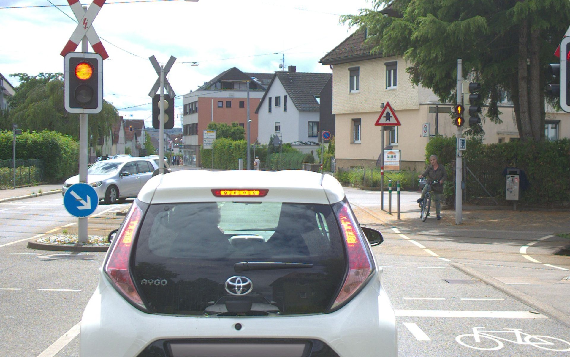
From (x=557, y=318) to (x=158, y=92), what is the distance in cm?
2069

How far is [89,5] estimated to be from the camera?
56.8 feet

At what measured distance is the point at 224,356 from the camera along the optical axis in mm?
4828

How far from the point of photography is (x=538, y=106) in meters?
28.2

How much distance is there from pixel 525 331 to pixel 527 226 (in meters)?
15.3

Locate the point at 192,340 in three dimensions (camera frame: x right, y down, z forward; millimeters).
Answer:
(-439, 795, 4927)

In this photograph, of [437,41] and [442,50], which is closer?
[442,50]

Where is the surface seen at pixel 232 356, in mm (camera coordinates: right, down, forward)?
(-242, 858, 4842)

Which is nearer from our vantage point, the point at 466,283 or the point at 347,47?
the point at 466,283

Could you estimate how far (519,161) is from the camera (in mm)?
33683

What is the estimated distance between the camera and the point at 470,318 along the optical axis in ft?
34.2

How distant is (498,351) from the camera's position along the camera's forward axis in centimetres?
847

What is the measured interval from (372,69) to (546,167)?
92.1 ft

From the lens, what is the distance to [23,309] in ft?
34.2

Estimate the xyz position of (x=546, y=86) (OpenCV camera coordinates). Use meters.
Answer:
(7.27, -2.42, 28.12)

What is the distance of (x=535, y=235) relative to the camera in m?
22.9

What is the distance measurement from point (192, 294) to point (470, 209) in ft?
79.2

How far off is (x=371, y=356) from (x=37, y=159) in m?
51.5

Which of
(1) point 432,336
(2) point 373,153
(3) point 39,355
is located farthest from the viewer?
(2) point 373,153

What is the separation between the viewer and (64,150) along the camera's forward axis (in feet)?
181

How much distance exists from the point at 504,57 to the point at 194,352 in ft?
81.8

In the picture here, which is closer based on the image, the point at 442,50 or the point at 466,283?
the point at 466,283

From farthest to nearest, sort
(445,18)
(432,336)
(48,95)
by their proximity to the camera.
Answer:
(48,95), (445,18), (432,336)
